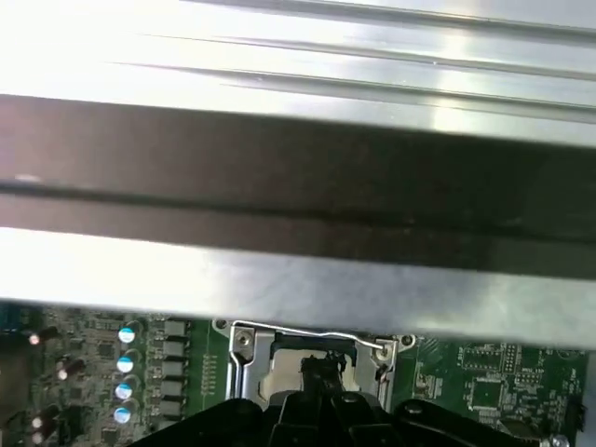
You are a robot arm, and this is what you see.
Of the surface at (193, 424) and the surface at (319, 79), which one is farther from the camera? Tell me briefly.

The surface at (319, 79), I'd say.

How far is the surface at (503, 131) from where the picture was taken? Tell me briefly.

Close to 201 millimeters.

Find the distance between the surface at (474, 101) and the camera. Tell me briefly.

About 201 millimeters.

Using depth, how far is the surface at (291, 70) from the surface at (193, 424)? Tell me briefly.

About 173 millimeters, straight-line.

